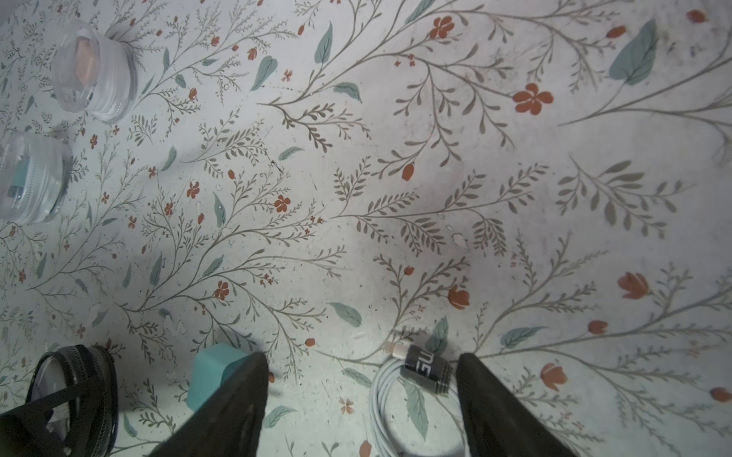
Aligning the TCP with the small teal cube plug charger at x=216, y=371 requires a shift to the left.
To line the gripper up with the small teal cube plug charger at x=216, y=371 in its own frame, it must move 7.7 centimetres down.
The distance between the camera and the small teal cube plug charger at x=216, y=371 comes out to 17.7 centimetres.
